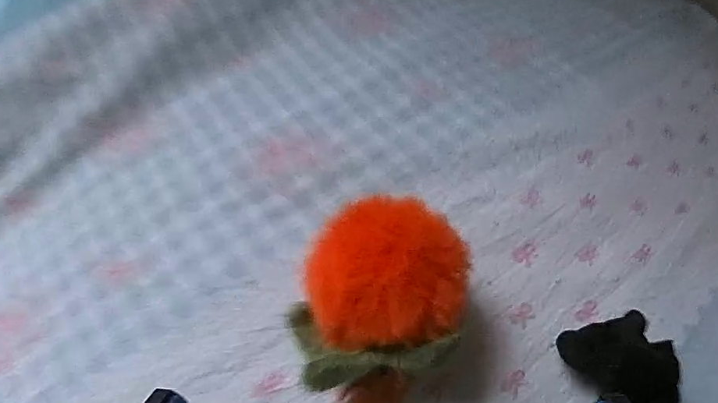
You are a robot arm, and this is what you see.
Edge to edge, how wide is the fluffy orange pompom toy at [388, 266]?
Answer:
69mm
